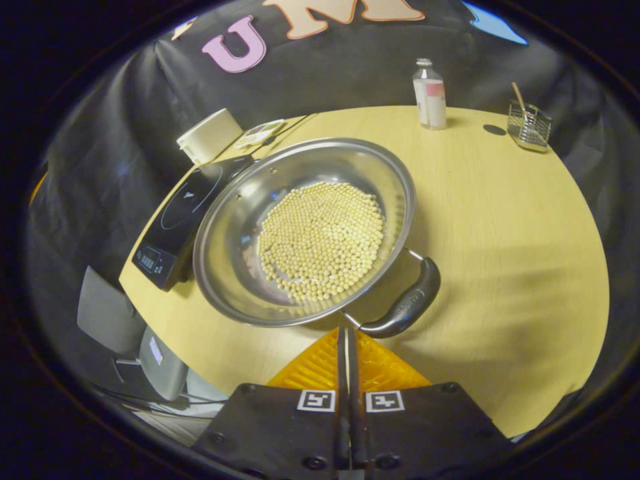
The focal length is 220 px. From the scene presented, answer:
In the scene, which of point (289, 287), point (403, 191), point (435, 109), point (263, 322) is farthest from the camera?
point (435, 109)

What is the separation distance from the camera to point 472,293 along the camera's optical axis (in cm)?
18.6

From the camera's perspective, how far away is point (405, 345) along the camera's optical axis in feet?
0.603

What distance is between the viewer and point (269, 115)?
0.637 m

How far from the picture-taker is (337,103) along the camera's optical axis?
0.541 m

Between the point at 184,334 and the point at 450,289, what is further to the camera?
the point at 184,334

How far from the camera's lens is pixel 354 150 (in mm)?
286

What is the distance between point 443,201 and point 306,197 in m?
0.217

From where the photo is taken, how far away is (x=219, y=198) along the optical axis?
288 millimetres

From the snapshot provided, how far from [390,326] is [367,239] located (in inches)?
5.93

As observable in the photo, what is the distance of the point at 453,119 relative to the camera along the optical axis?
0.385m

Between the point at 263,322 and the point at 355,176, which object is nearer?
the point at 263,322

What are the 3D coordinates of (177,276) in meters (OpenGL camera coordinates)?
(-0.240, -0.065, -0.296)

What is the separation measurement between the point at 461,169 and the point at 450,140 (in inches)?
4.50

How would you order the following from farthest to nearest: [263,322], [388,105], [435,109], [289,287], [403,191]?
[388,105], [435,109], [289,287], [403,191], [263,322]

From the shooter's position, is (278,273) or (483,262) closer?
(483,262)

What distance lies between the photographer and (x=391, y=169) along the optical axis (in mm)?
240

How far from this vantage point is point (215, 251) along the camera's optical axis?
0.267m

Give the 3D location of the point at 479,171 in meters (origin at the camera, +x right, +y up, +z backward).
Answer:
(0.268, 0.140, -0.275)

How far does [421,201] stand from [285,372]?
0.944 feet

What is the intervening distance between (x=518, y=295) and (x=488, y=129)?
0.462 meters

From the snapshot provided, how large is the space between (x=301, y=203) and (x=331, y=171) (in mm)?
78

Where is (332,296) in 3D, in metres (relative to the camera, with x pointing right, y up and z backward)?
(0.013, -0.074, -0.239)
